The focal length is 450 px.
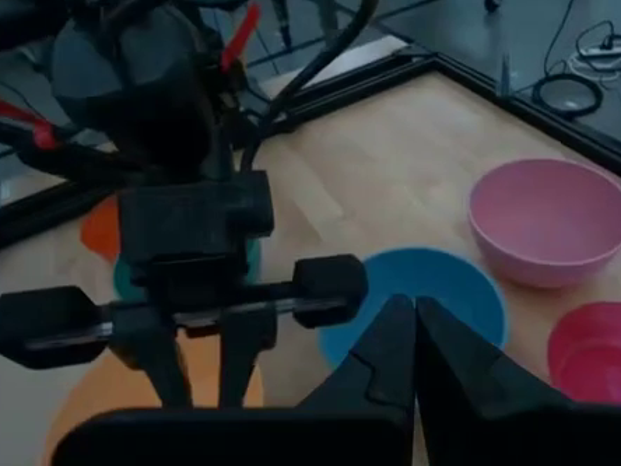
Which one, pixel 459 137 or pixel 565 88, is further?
pixel 565 88

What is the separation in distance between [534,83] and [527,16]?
0.818 metres

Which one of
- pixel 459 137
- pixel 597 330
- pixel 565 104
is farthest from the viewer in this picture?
pixel 565 104

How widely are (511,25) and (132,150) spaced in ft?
9.508

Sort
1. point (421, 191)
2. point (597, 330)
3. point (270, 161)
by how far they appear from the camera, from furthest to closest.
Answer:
1. point (270, 161)
2. point (421, 191)
3. point (597, 330)

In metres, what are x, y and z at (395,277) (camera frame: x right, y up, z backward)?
(0.080, -0.042, -0.421)

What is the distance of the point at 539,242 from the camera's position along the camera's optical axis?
45.8 centimetres

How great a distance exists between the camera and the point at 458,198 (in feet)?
1.794

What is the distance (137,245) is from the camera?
0.207 m

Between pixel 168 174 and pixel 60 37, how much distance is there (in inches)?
3.15

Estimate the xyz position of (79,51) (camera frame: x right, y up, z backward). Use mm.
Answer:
(-106, 84, -225)

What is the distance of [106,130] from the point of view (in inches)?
9.23

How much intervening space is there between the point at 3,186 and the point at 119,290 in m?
0.442

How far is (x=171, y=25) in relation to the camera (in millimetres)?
232

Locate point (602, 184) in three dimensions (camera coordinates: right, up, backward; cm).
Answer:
(28.7, 4.8, -41.9)

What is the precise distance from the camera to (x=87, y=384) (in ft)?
1.295

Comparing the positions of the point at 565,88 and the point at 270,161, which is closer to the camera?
the point at 270,161

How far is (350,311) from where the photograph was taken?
0.269m

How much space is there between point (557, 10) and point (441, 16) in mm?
693

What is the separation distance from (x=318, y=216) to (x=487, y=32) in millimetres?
2503

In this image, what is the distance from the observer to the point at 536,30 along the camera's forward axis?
2471 mm

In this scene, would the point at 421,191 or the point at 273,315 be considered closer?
the point at 273,315

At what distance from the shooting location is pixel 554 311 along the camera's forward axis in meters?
0.412
